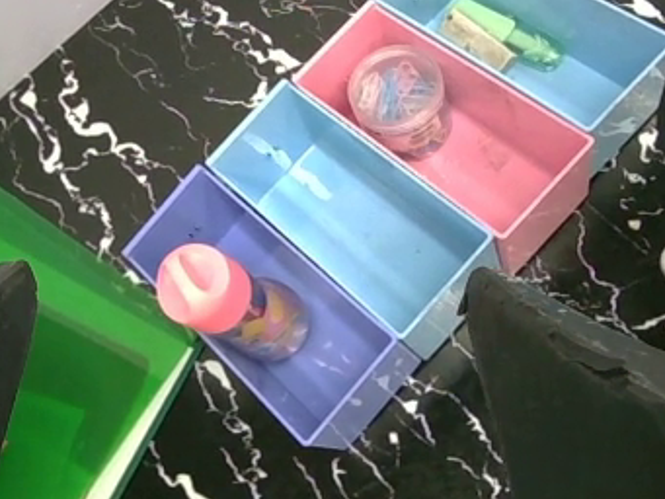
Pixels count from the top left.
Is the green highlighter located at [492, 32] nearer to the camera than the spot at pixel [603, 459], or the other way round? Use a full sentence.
Of the green highlighter located at [492, 32] and the spot at pixel [603, 459], the one nearer the lens is the spot at pixel [603, 459].
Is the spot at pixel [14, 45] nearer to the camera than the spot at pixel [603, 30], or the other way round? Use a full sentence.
Of the spot at pixel [14, 45] and the spot at pixel [603, 30], the one nearer the lens is the spot at pixel [603, 30].
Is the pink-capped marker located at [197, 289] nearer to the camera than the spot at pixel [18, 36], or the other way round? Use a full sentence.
Of the pink-capped marker located at [197, 289] and the spot at pixel [18, 36], the one nearer the lens is the pink-capped marker located at [197, 289].
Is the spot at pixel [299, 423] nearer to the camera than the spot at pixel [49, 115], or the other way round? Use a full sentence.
Of the spot at pixel [299, 423] and the spot at pixel [49, 115], the one nearer the lens is the spot at pixel [299, 423].
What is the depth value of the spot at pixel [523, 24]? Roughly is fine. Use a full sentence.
The distance from the camera to the spot at pixel [523, 24] is 51cm.
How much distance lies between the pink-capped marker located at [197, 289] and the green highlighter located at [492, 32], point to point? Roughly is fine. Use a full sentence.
Taking depth into account, the pink-capped marker located at [197, 289] and the green highlighter located at [492, 32] are 27cm apart.
